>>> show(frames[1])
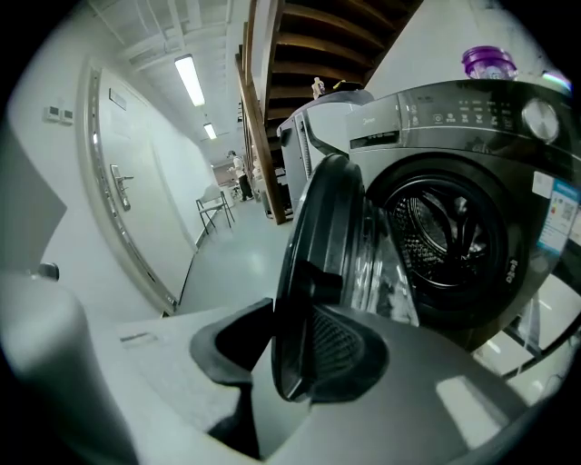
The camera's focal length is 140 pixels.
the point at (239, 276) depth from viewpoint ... 3.6 ft.
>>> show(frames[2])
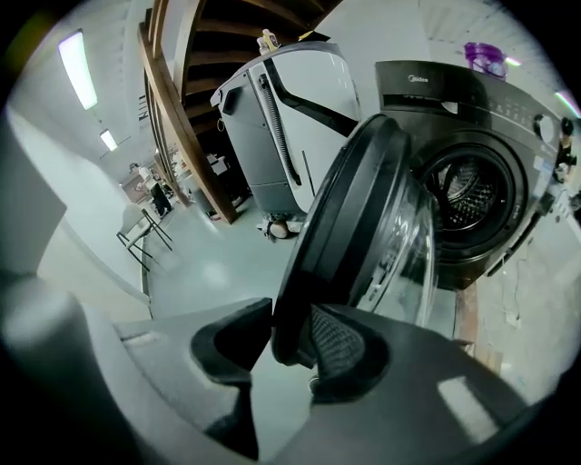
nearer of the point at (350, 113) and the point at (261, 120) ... The point at (350, 113).
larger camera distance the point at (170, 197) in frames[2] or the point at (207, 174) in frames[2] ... The point at (170, 197) in frames[2].
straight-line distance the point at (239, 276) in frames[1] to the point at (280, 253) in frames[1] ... 1.4 ft.
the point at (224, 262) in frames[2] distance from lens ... 3.4 ft.
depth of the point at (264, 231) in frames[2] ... 3.4 ft.
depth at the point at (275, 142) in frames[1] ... 5.6 ft.
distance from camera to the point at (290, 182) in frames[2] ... 2.2 ft.
